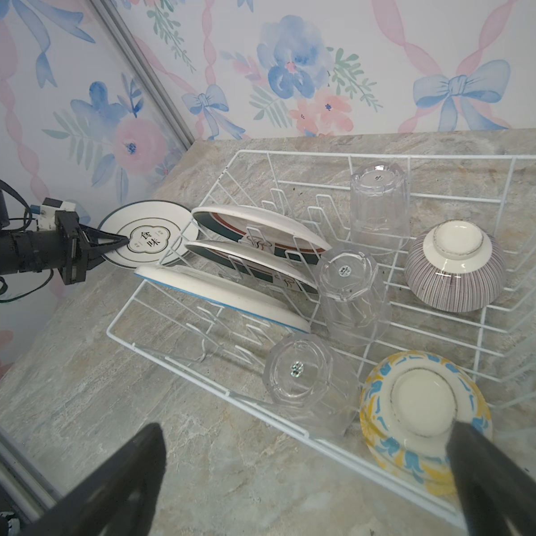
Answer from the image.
> Which is closer to the tips of the gripper's fingers, the dish rack at <507, 341> or the plain-backed plate at <191, 282>?
The plain-backed plate.
> Toward the plain-backed plate at <191, 282>: must the purple-striped bowl at <456, 266> shift left or right in the frame?
Left.
